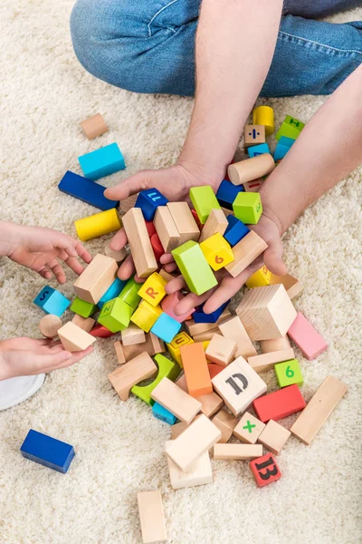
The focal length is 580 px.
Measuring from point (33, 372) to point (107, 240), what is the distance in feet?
1.09

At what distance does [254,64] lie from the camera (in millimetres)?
1104

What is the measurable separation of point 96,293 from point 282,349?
0.34m

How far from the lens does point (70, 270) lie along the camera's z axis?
1123 millimetres

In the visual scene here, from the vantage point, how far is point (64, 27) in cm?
136

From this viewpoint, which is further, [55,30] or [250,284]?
[55,30]

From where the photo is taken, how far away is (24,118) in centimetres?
127

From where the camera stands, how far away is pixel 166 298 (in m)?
1.01

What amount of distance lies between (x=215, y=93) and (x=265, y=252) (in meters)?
0.34

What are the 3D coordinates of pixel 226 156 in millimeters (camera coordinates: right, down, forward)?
(88, -223, 1124)

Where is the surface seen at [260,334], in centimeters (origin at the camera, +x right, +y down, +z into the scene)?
(14, 11, 100)

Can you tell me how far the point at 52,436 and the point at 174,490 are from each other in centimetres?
22

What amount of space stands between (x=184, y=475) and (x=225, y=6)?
84cm

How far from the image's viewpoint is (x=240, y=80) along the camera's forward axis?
1103mm

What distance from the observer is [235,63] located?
3.60 feet

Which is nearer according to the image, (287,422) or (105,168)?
(287,422)

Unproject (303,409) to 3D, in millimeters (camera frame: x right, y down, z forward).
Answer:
(202, 226, 958)

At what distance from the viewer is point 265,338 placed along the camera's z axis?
39.7 inches

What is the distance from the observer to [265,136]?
1.24 meters

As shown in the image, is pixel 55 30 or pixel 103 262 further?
pixel 55 30

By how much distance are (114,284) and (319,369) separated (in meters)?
0.39
